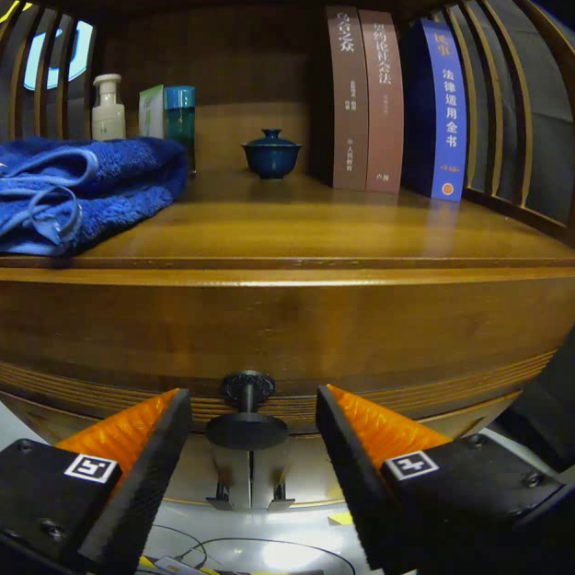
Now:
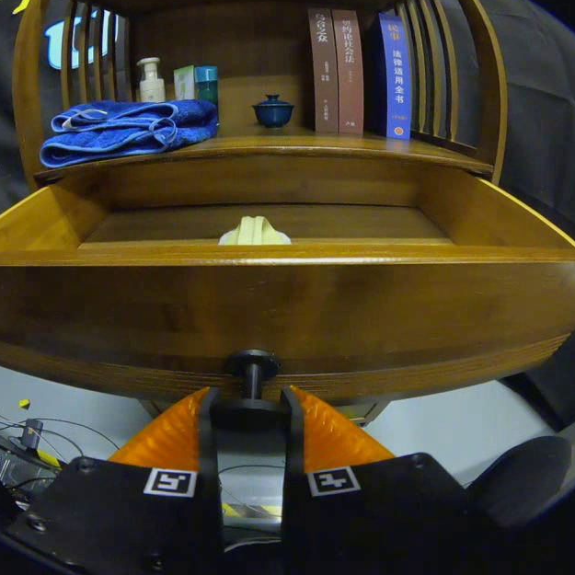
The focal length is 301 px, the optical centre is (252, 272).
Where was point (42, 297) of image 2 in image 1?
moved
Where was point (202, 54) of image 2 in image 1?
[183, 72]
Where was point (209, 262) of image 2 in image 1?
moved
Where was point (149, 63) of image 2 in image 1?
[106, 81]
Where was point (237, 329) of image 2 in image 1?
moved
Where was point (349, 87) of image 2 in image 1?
[384, 121]
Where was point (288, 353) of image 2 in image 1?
moved
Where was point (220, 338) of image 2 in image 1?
moved
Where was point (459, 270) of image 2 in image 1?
moved
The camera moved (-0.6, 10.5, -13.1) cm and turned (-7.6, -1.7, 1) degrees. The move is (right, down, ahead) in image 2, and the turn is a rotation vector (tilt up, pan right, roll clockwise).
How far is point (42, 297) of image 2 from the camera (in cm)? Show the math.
Match in image 1: it moved, so can't triangulate
Estimated depth ≈ 12.2 cm
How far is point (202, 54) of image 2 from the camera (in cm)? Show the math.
Match in image 1: (183, 72)
Lens distortion: too large to triangulate
Estimated depth ≈ 44.6 cm
